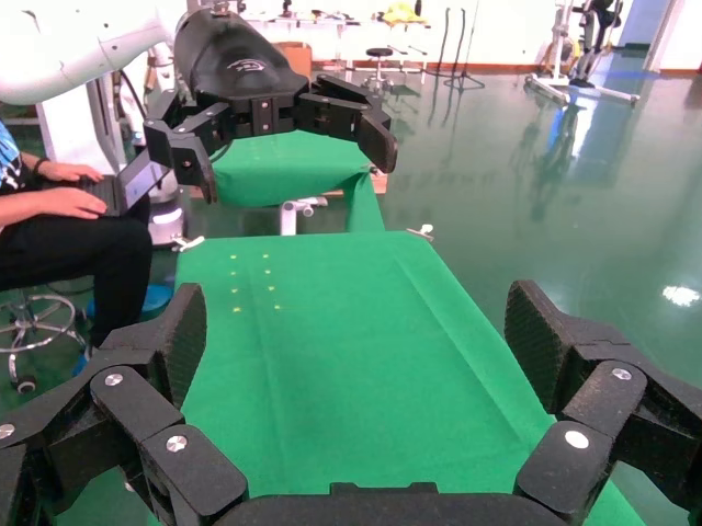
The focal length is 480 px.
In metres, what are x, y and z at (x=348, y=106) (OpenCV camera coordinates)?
(-0.002, -0.091, 0.279)

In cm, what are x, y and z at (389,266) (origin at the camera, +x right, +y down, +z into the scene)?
(6.9, 0.7, 87.6)

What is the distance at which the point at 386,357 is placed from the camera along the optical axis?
68.6 centimetres

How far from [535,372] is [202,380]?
56.5 centimetres

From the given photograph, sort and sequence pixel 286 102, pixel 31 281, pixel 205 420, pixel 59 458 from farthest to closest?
pixel 31 281
pixel 205 420
pixel 286 102
pixel 59 458

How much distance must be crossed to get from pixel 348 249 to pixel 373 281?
109 mm

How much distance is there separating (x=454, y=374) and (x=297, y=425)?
232mm

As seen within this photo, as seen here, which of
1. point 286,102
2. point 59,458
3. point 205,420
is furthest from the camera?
point 205,420

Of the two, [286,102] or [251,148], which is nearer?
[286,102]

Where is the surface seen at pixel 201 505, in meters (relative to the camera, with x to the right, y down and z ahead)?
(-0.023, 0.037, 0.070)

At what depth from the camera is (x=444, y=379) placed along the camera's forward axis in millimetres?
659

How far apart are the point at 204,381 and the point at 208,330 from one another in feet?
0.324

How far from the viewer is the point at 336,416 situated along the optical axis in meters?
0.596

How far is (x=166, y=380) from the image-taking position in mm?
112

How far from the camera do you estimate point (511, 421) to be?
0.609 metres

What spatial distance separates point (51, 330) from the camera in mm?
1272

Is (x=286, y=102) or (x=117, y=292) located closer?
(x=286, y=102)

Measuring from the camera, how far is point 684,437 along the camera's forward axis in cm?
9.4

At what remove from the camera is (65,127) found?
1.258m

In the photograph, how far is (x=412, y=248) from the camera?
3.060 feet

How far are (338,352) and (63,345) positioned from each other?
962 millimetres

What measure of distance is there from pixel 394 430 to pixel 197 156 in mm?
457

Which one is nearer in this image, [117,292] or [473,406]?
[473,406]
